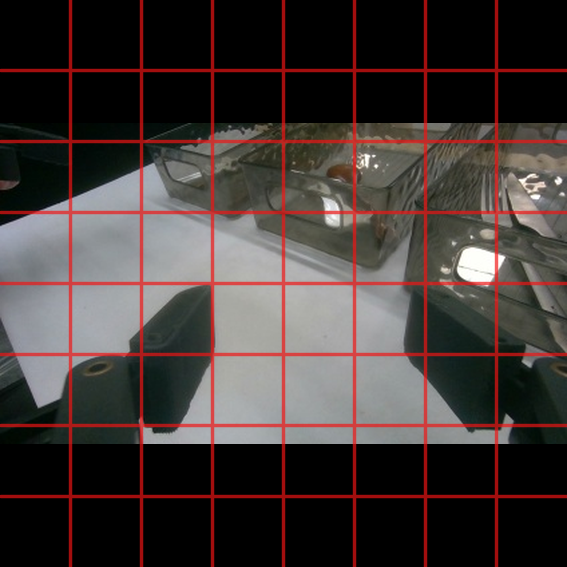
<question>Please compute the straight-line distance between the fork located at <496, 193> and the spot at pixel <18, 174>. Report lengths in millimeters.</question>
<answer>440 mm.</answer>
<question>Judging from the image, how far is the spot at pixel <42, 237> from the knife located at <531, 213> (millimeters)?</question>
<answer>568 mm.</answer>
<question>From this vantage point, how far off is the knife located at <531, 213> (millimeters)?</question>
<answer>268 mm.</answer>
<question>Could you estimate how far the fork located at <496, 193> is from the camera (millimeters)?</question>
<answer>309 mm.</answer>
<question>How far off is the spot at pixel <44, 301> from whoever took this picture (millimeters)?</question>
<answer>289 mm.</answer>
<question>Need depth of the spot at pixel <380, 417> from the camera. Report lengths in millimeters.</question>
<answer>167 mm.</answer>
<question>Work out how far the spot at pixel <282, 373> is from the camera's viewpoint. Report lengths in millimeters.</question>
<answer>196 mm.</answer>
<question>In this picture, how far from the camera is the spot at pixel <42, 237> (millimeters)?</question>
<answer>387 mm.</answer>
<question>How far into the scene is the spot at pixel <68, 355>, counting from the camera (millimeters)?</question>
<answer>235 mm.</answer>
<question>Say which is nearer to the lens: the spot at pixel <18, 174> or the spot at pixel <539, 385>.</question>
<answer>The spot at pixel <539, 385>.</answer>
